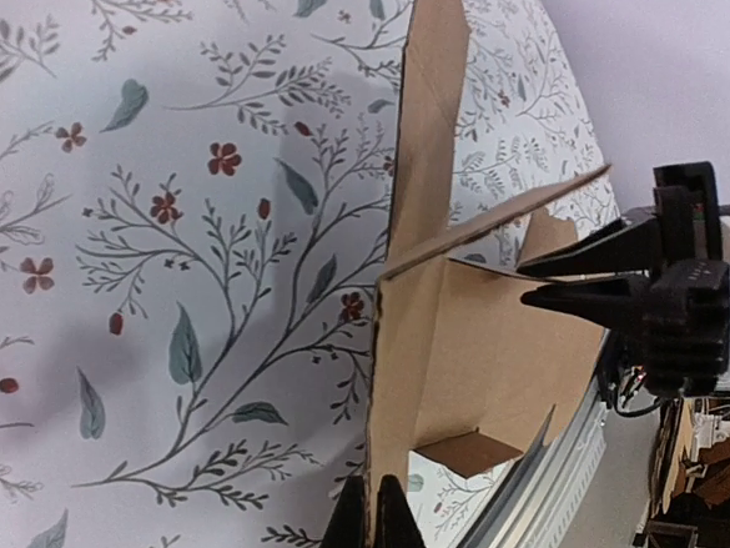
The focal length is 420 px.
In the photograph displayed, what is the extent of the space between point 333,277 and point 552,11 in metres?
0.589

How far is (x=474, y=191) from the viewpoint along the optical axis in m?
0.300

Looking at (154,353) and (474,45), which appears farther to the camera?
(474,45)

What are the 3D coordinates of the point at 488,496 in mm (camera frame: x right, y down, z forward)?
(93, 168, 282)

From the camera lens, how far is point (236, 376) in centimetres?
17.2

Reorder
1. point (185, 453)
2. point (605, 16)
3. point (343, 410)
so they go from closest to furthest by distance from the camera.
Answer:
point (185, 453)
point (343, 410)
point (605, 16)

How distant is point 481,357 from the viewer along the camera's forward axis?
25.4 cm

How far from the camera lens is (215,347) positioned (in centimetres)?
16.8

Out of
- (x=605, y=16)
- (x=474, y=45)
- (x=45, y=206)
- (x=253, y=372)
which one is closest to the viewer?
(x=45, y=206)

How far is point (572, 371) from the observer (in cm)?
33.5

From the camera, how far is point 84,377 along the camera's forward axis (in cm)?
13.2

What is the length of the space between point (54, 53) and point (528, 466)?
16.64 inches

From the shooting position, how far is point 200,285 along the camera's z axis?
0.167m

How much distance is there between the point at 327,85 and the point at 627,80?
0.531 m

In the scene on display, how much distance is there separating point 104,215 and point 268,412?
0.109 metres

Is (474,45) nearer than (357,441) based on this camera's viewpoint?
No

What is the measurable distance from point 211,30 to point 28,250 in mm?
132

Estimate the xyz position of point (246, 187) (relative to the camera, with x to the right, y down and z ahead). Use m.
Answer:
(-0.054, -0.039, 0.184)

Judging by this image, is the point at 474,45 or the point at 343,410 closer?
the point at 343,410

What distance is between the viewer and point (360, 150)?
0.756 feet

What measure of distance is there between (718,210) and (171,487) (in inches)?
10.18

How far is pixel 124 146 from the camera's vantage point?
0.149 meters

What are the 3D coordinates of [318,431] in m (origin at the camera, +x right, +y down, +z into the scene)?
(-0.022, 0.076, 0.196)
